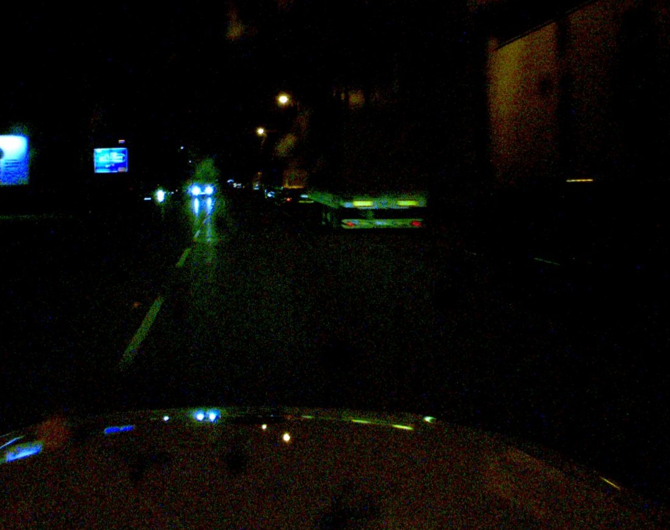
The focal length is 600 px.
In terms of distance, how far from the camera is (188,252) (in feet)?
41.6

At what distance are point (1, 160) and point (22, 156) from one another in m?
1.12

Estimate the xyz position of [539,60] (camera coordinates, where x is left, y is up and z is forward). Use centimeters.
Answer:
(-626, 620, 1924)

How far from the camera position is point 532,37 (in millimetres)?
19446

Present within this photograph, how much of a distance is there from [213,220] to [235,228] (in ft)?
14.6

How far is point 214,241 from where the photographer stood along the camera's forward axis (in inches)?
597

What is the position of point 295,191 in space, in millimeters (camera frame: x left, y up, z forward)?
(2274, 4207, 35792)

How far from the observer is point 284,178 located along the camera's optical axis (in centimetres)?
3234

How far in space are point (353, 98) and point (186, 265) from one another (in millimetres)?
36318

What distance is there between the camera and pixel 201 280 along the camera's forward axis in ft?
30.0

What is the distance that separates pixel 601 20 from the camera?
16159 millimetres

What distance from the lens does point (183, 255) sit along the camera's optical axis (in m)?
12.3

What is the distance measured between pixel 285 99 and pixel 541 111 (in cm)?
4239

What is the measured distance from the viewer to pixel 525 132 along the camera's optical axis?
808 inches

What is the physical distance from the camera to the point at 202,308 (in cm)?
713

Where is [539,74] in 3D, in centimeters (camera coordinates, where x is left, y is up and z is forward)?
(-626, 580, 1932)

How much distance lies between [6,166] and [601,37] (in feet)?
87.7
